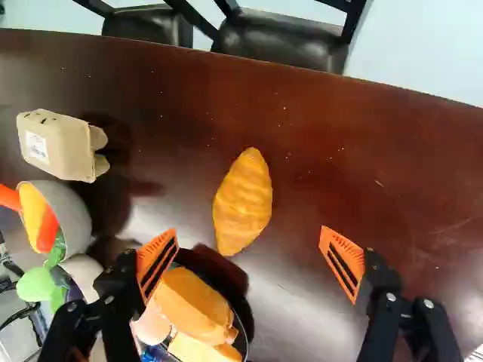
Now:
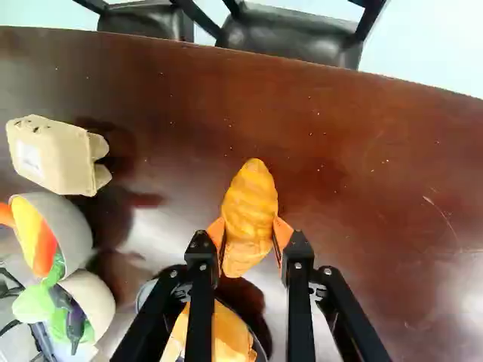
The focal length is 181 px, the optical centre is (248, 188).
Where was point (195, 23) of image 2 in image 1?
[194, 26]
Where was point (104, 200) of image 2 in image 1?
[103, 189]
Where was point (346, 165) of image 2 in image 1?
[312, 154]
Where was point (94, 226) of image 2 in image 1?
[93, 213]
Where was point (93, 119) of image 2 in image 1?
[95, 114]
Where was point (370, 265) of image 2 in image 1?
hidden
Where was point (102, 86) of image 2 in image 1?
[103, 84]
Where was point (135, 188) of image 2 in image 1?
[131, 177]
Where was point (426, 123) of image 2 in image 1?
[378, 116]
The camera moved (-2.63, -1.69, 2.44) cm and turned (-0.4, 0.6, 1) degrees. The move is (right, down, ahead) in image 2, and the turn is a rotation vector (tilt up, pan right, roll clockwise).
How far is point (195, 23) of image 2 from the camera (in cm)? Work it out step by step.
Same point in image 1: (194, 26)
Lens distortion: small
With the camera's turn undone = (194, 26) rotated by (0.4, -0.6, -1) degrees = (189, 24)
Shift in x = 189 - 195 = -6 px, too small to triangulate
Estimated depth: about 56.0 cm
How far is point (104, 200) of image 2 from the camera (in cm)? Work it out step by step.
Same point in image 1: (103, 189)
Lens distortion: small
With the camera's turn undone = (103, 189) rotated by (0.4, -0.6, -1) degrees = (100, 190)
Shift in y = 190 - 200 = -10 px
Pixels from centre = 190 - 188 = 2 px
Depth = (focal length * move down - pixels from centre * move ahead) / shift = (181 * (-1.69) - 2 * 2.44) / (-10) = (-305.89 - 4.88) / (-10) = -310.77 / (-10) = 31.1 cm
